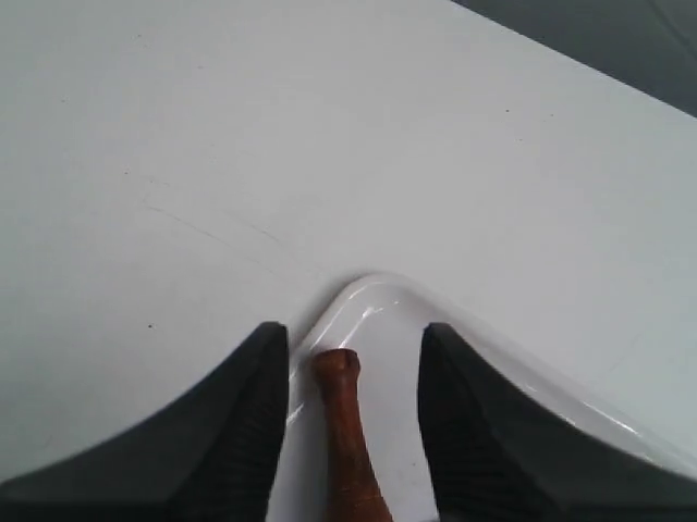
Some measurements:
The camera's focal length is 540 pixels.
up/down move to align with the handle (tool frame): down by 12 cm
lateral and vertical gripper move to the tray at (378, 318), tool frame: right by 2 cm / down by 7 cm
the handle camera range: 24 cm
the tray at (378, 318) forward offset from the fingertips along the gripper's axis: 16 cm
